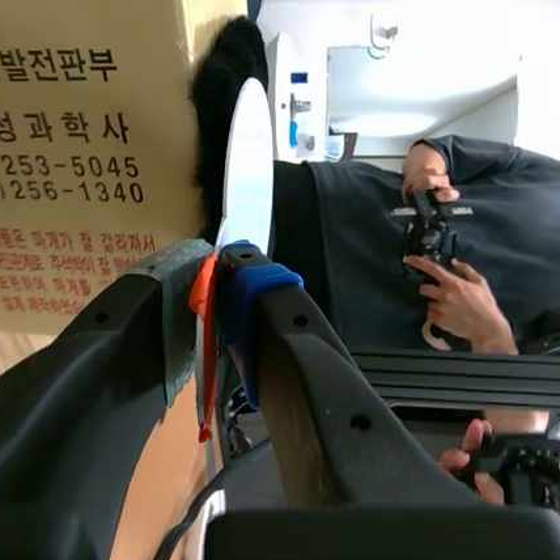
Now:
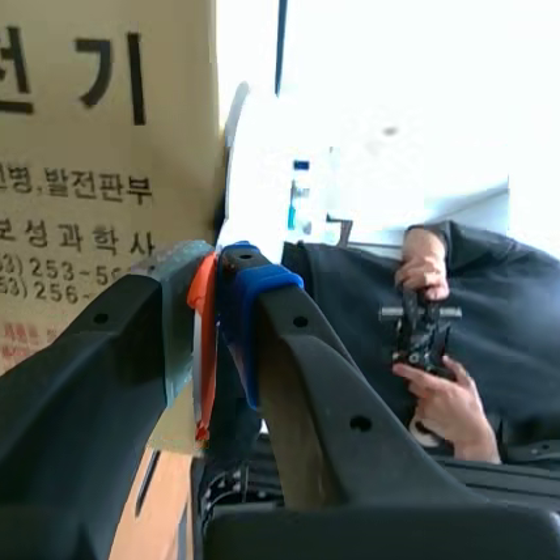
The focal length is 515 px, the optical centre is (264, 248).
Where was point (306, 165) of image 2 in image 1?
[305, 77]
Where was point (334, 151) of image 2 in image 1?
[331, 59]
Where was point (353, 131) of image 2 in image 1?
[351, 36]
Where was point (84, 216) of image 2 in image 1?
[49, 102]
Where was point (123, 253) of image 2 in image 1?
[96, 138]
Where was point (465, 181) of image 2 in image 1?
[470, 80]
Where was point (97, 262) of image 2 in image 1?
[71, 152]
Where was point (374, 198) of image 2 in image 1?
[377, 106]
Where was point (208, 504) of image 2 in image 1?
[231, 412]
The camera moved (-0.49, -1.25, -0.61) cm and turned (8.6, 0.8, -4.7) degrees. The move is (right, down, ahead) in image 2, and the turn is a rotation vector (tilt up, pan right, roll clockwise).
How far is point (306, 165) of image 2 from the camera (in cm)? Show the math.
Match in image 1: (305, 77)
Lens distortion: small
Corrected for the turn = (305, 77) rotated by (-8.6, -0.8, 4.7) degrees = (307, 163)
Shift in y = 163 - 165 = -2 px, too small to triangulate
Depth ≈ 256.3 cm
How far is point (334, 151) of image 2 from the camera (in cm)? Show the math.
Match in image 1: (331, 59)
Lens distortion: small
Corrected for the turn = (331, 59) rotated by (-8.6, -0.8, 4.7) degrees = (333, 148)
Shift in y = 148 - 151 = -3 px, too small to triangulate
Depth ≈ 265.4 cm
